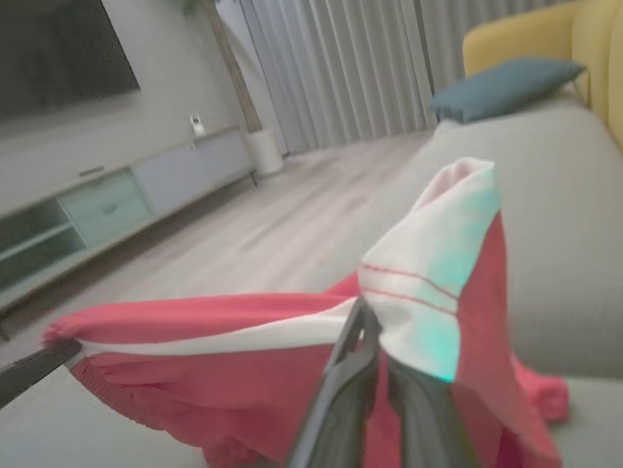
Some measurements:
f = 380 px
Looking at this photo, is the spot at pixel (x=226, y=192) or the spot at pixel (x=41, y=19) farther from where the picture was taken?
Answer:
the spot at pixel (x=226, y=192)
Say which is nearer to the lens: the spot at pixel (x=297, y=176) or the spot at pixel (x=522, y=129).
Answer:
the spot at pixel (x=522, y=129)
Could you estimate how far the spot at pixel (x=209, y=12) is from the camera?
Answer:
about 3.30 m
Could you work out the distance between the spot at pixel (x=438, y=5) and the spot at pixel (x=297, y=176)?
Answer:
about 1.79 m
